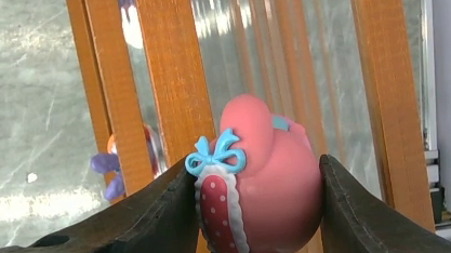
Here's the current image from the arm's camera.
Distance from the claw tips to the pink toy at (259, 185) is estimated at 25 millimeters.
